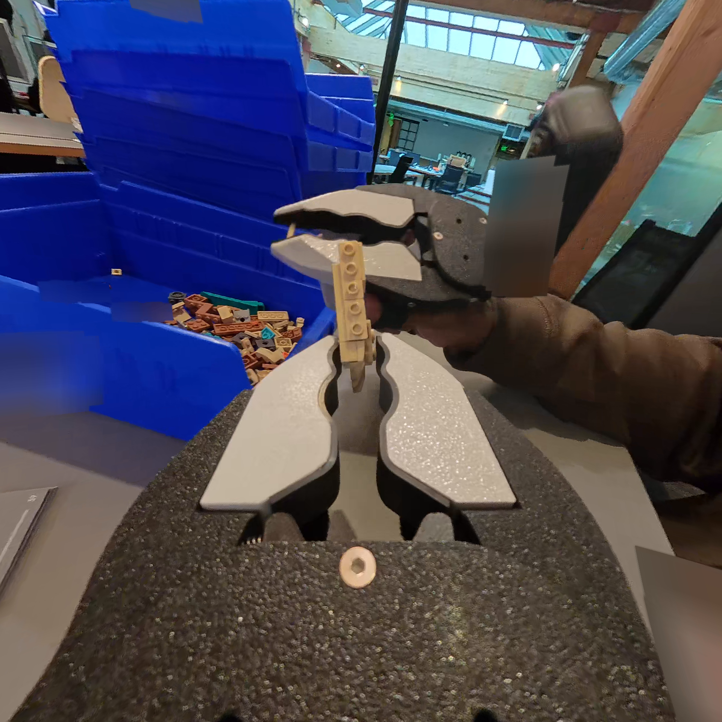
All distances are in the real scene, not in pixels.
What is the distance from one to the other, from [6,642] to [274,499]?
15.9 centimetres

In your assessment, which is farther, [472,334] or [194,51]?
[194,51]

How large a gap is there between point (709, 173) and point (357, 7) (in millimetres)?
5033

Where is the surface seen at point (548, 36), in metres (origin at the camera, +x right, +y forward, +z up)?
(2.841, 4.591, 4.916)

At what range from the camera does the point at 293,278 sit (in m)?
0.333

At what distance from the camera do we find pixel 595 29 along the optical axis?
3919 mm

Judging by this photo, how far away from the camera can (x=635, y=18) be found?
12.195ft

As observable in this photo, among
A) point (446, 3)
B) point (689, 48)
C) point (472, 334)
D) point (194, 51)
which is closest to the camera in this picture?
point (472, 334)

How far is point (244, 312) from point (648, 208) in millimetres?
4688

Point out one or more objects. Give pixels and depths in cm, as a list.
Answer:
- grey table (78,508): 16.3 cm

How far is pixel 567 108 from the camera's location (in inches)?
5.16

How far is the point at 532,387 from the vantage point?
0.926 feet

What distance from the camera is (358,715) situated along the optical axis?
36 millimetres

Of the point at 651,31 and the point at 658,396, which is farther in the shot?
the point at 651,31

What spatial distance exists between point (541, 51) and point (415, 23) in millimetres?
2065

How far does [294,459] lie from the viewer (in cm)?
7.2

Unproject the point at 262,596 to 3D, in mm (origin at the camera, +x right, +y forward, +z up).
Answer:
(-15, 46, -36)

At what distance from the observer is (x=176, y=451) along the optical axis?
200mm
